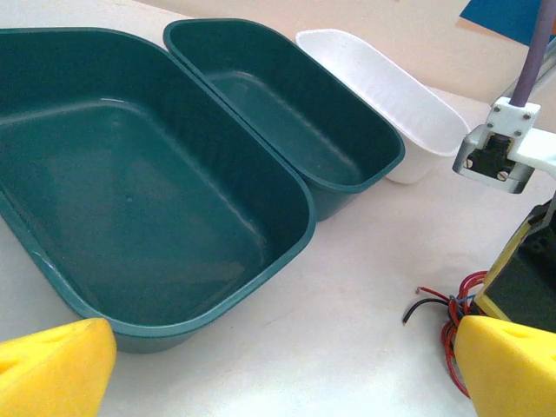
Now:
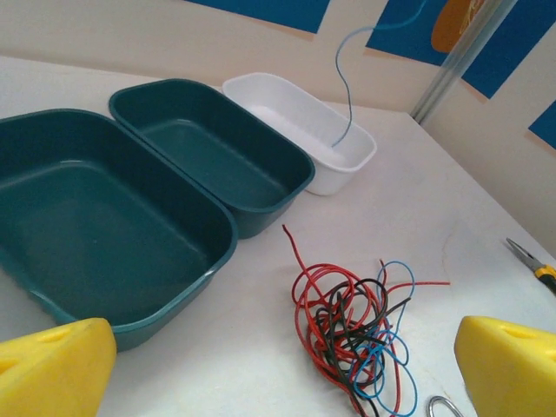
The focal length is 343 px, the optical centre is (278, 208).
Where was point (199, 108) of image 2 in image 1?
[265, 60]
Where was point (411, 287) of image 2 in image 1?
hidden
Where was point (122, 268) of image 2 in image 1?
[159, 240]
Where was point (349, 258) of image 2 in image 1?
[432, 264]
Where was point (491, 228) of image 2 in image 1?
out of view
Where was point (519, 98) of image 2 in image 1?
out of view
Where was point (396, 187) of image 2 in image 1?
[481, 185]
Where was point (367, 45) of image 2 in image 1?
[462, 14]
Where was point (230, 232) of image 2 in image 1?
[307, 212]
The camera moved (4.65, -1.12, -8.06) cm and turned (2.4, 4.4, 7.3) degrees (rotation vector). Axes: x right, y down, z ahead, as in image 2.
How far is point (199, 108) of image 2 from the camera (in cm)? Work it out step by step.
In image 1: (265, 60)
Lens distortion: small
Without the rotation = (265, 60) rotated by (-2.4, -4.4, -7.3) degrees = (221, 80)
Parallax in y = 80 - 108 = -28 px
Pixels from centre = 80 - 208 = -128 px
Depth = (focal length * move down - pixels from centre * move ahead) / parallax = (343 * (-1.12) - (-128) * (-8.06)) / (-28) = (-384.16 - 1031.68) / (-28) = -1415.84 / (-28) = 50.6 cm
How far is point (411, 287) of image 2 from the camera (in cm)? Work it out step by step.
In image 1: hidden, so can't triangulate
Estimated depth: about 43.8 cm
